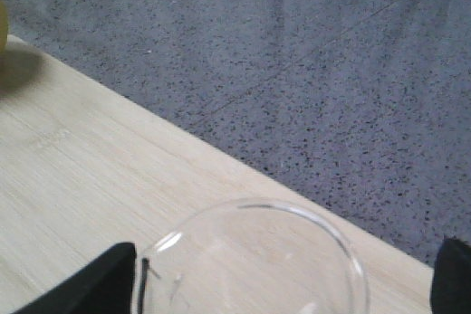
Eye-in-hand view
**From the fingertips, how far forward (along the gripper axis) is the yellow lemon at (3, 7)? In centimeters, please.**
17.2 cm

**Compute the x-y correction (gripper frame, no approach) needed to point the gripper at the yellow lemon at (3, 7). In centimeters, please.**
left 16.4 cm and up 5.8 cm

